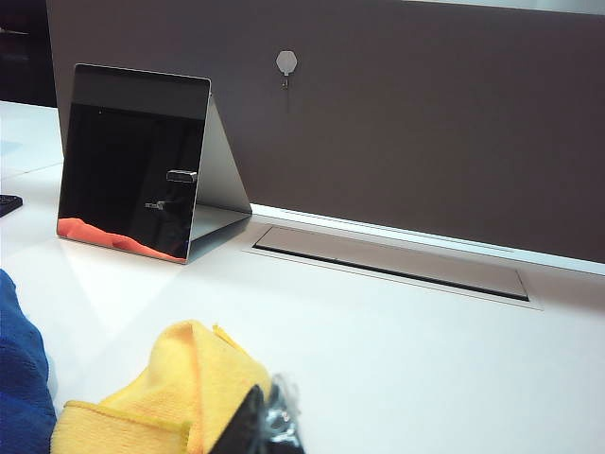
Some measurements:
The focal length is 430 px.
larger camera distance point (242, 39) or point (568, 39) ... point (242, 39)
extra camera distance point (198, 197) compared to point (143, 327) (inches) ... 11.4
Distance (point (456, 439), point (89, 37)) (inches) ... 29.6
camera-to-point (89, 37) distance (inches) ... 27.3
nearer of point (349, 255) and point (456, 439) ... point (456, 439)
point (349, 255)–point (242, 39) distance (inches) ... 14.0
